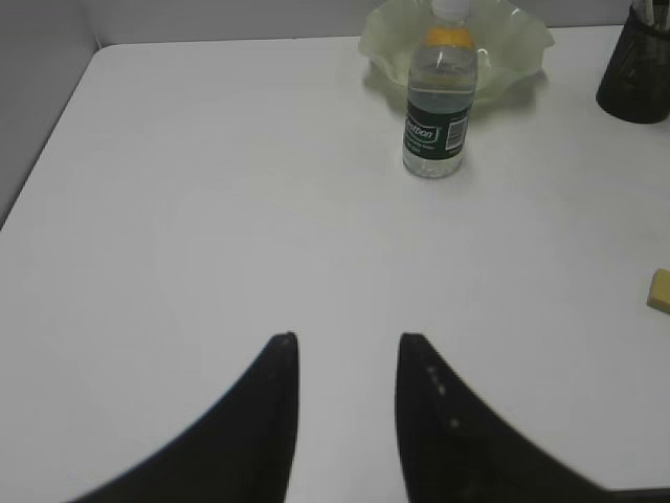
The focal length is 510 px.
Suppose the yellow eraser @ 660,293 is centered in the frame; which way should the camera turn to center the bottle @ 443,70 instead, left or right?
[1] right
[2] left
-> [2]
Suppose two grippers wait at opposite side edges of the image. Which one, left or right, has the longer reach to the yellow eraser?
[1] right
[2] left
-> [2]
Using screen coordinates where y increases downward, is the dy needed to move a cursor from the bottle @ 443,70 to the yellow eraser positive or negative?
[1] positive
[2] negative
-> [1]
